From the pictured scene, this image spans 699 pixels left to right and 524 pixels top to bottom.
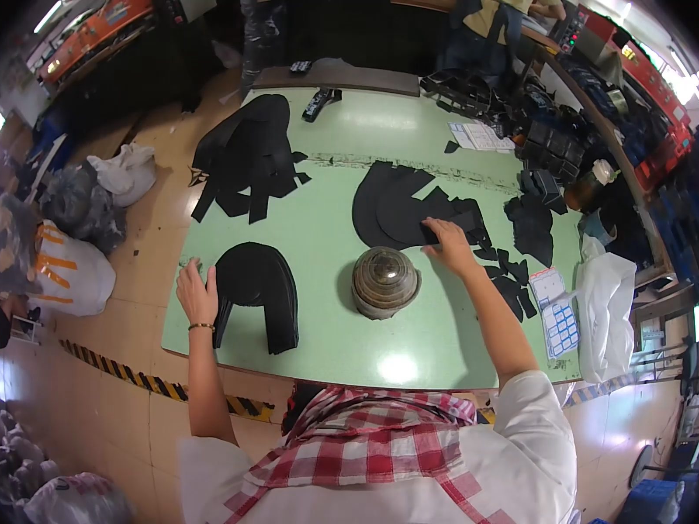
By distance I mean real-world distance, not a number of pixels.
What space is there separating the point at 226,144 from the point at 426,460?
759 mm

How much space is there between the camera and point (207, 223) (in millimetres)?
592

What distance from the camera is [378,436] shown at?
262mm

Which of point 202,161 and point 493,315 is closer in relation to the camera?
point 493,315

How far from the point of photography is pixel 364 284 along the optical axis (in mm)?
399

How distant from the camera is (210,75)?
5.789 ft

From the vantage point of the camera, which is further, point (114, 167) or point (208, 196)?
point (114, 167)

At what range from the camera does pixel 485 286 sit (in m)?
0.427

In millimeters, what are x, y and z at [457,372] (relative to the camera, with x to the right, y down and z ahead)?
(221, 220, 481)

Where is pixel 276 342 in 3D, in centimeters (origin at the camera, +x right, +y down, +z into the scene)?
(-13.7, 15.2, 48.0)

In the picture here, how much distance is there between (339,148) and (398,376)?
0.577 metres

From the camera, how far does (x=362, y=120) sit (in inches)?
28.66

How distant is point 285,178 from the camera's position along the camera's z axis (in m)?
0.641

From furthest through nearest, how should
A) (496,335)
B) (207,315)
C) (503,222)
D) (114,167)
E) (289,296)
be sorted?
1. (114,167)
2. (503,222)
3. (289,296)
4. (207,315)
5. (496,335)

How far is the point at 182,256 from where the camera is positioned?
0.563 meters

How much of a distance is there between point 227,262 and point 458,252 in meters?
0.479

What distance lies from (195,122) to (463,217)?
2.149m

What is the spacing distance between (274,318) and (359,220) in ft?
0.910

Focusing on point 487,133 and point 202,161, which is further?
point 487,133

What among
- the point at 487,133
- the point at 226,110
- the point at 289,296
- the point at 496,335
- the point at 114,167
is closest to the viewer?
the point at 496,335

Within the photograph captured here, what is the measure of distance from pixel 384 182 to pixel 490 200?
28.8 cm

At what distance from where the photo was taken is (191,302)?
433 mm

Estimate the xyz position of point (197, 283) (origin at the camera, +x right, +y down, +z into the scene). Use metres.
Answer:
(-0.283, 0.037, 0.445)
